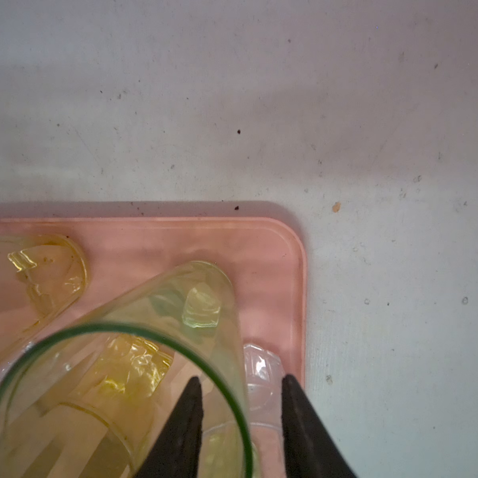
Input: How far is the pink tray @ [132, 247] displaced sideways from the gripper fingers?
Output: Probably 3.5 inches left.
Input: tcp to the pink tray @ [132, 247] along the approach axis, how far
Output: Roughly 5.1 inches.
